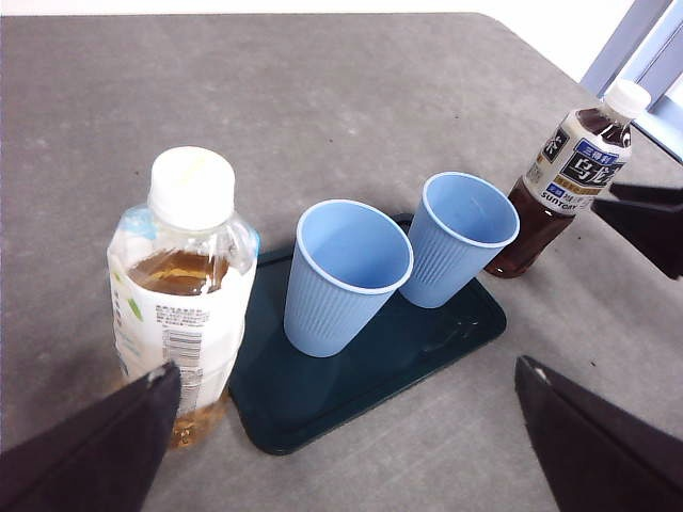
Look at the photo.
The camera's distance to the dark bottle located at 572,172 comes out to 15.8 inches.
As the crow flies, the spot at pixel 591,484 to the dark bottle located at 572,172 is 14.1 inches.
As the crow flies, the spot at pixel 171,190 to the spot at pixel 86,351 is 8.6 inches.
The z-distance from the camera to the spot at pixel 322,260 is 15.1 inches.
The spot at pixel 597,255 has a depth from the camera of 23.2 inches.
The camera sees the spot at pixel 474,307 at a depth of 18.4 inches.
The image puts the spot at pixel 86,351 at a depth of 13.4 inches.
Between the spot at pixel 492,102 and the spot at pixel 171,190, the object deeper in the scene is the spot at pixel 492,102.
